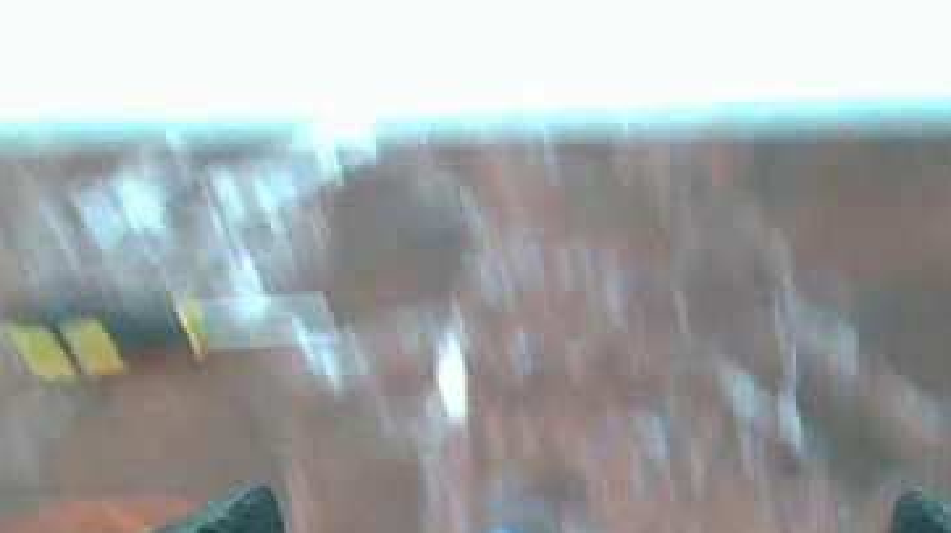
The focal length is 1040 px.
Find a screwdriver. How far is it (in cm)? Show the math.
Position in the image: (80, 337)
Edges: (10, 344), (335, 324)
Size in the image = √((335 − 10)² + (344 − 324)²) = 326 px
Actual size ≈ 14.1 cm
Distance = focal length × actual size / size in the image = 1040 × 14.1 / 326 = 45.0 cm
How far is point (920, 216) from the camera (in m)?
0.455
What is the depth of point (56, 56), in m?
0.540
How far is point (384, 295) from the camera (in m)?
0.462
